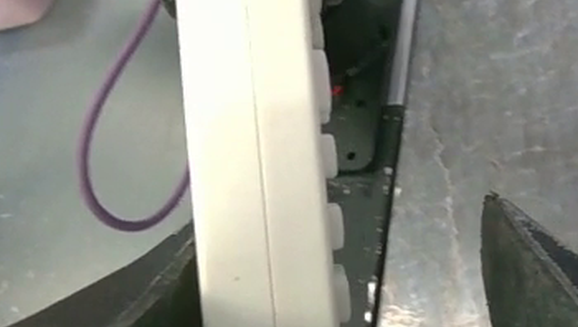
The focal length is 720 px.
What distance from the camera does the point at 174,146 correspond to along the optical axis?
563 millimetres

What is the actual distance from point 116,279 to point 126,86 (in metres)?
0.543

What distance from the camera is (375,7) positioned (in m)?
0.506

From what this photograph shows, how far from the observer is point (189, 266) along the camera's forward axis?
108 millimetres

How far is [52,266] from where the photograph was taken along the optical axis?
57.1 cm

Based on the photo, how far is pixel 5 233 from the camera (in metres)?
0.616

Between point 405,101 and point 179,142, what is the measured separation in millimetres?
184

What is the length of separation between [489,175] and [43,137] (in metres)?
0.405

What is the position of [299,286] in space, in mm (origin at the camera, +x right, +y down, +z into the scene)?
(2, 17, 102)

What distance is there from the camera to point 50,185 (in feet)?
2.021

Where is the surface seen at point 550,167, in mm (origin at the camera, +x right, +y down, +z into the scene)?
(154, 3, 404)

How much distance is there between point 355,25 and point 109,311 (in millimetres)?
399

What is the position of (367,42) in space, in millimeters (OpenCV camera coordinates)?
(55, -83, 482)

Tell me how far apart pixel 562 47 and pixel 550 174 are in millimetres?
89

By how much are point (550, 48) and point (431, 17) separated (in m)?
0.093

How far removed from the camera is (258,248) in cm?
10.2

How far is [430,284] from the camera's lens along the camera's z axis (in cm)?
40.9

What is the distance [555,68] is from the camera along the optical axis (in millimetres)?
431

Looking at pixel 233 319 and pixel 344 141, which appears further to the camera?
pixel 344 141
